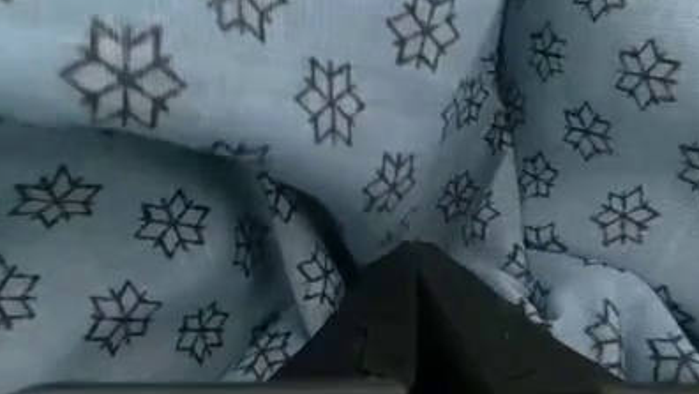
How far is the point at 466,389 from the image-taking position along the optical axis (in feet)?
0.231

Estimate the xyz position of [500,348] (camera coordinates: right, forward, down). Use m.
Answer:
(0.018, 0.067, 0.018)

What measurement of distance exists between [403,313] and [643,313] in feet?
0.236

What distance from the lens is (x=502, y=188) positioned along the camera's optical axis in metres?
0.138

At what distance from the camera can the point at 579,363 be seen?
0.063m

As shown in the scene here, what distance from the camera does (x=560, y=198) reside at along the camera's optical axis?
13.6 centimetres

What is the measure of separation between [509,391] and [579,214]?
0.084 m

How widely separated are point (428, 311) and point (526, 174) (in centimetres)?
6.7

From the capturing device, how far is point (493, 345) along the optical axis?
0.068 meters

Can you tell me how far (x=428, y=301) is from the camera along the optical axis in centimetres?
8.5

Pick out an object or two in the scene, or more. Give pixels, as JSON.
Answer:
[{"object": "cloth", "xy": [366, 242]}]

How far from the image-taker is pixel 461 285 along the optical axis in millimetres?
86

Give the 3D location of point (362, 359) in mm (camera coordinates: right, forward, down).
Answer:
(2, 64, 18)

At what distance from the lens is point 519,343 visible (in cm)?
6.7
